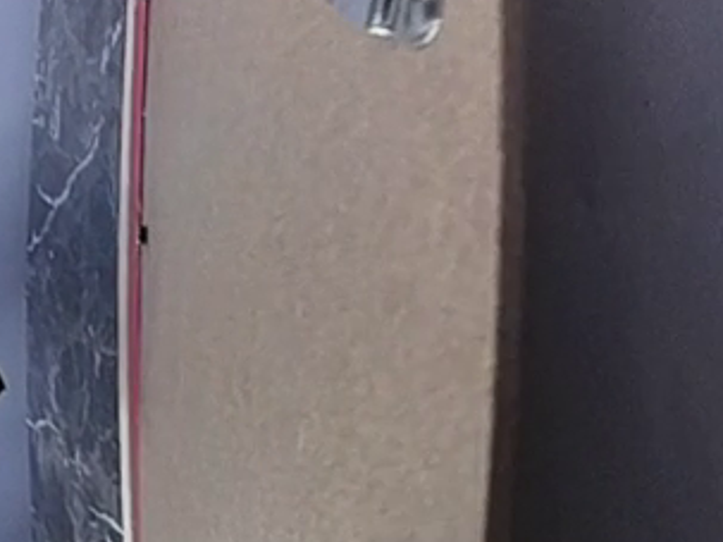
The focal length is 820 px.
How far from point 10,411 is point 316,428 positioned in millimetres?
725

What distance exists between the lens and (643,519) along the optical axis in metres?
0.135

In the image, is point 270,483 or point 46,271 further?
point 46,271

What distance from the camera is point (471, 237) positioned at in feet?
0.256

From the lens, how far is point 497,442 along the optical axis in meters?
0.073

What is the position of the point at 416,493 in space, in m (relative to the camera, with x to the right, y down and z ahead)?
(0.006, 0.024, 0.086)

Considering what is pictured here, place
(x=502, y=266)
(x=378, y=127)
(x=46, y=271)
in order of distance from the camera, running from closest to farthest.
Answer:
(x=502, y=266) < (x=378, y=127) < (x=46, y=271)

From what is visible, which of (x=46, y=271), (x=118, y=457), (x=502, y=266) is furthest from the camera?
(x=46, y=271)

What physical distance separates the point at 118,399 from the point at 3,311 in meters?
0.389

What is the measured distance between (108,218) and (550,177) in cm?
34.8

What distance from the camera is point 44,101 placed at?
0.667 m

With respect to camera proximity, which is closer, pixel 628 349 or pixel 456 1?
pixel 456 1

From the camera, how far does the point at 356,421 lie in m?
0.106

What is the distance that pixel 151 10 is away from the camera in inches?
14.79

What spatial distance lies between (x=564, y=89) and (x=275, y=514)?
0.098 meters

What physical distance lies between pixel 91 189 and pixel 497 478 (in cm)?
46.2

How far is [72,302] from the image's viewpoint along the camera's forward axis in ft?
1.777

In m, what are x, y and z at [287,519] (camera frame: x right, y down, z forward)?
(-0.013, 0.042, 0.135)

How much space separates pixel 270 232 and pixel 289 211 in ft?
0.040

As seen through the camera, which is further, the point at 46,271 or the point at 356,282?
the point at 46,271

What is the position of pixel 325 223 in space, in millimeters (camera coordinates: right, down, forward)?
(-5, -7, 120)

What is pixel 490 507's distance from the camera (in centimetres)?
7.2

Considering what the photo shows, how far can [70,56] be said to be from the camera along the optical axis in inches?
22.91
